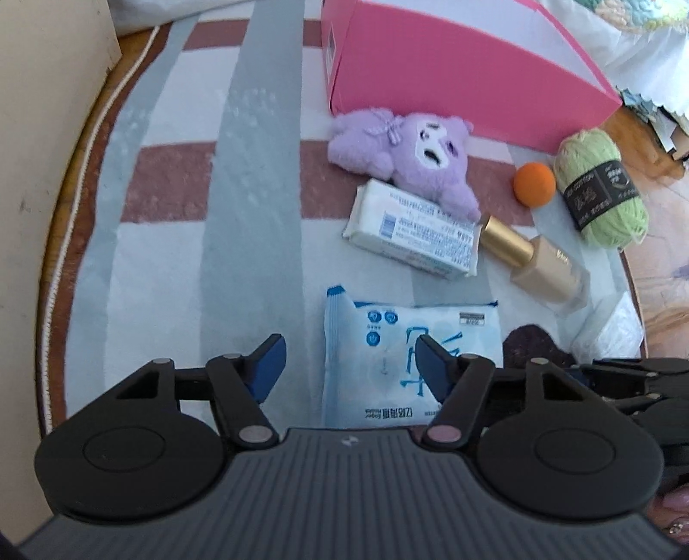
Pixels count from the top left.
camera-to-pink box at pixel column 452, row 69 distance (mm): 195
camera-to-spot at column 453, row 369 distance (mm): 106
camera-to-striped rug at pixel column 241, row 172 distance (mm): 212
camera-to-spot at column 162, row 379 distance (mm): 77
